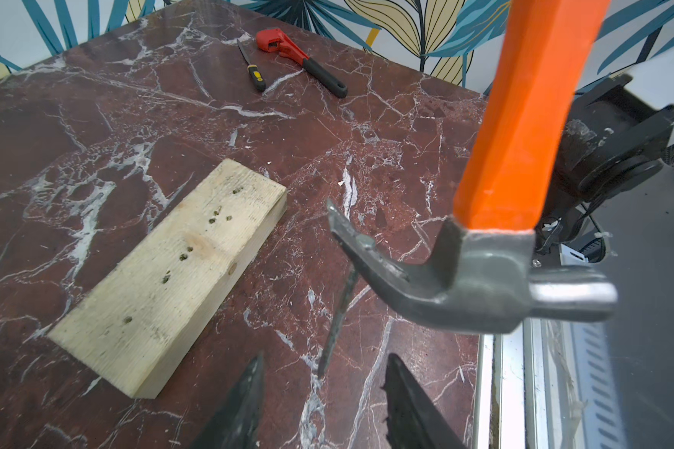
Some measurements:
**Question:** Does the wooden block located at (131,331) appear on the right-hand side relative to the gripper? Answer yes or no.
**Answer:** No

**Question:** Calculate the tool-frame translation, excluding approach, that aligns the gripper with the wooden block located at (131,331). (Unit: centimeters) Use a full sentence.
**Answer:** The in-plane displacement from the gripper axis to the wooden block located at (131,331) amounts to 14.3 cm to the left and 6.9 cm down.

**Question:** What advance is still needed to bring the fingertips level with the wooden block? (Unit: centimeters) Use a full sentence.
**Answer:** For the fingertips to be even with the wooden block, the arm must advance 7.3 cm.

